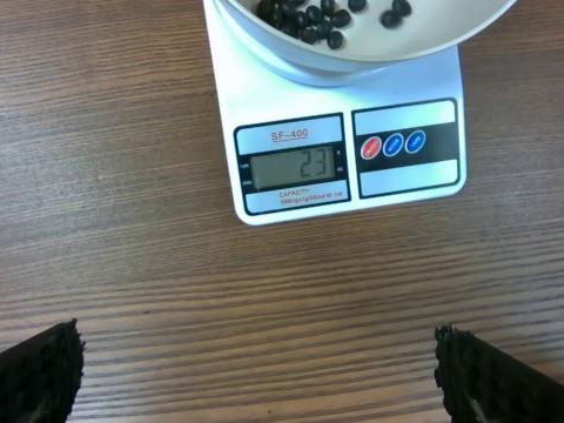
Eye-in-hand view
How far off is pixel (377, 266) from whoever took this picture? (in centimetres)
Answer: approx. 26.7 centimetres
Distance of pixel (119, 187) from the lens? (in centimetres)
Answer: approx. 24.6 centimetres
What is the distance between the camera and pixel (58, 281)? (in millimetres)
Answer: approx. 245 millimetres
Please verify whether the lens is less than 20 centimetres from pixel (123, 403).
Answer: nope
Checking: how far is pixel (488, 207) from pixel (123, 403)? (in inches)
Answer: approx. 11.3 inches
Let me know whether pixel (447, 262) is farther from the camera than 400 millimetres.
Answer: nope
